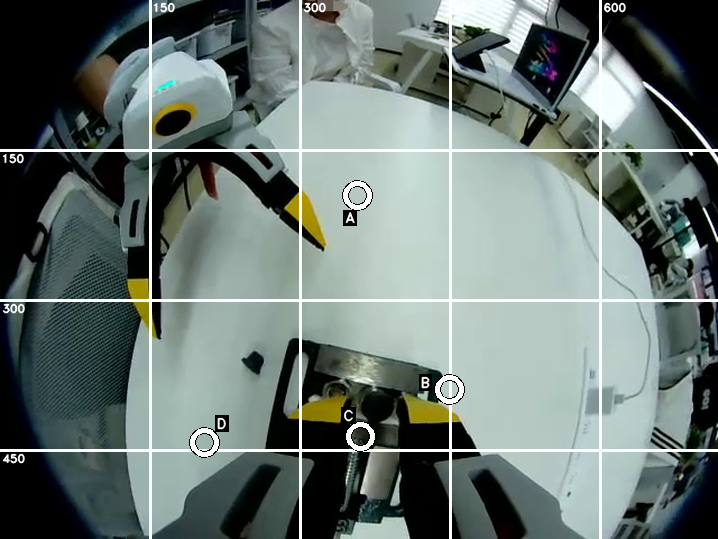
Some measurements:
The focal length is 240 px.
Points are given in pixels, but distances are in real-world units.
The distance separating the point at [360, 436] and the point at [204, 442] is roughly 0.152 m.
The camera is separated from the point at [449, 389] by 0.197 m.
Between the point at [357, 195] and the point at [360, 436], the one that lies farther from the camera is the point at [357, 195].
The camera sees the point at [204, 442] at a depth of 0.142 m.
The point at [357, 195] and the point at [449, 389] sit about 0.223 m from each other.
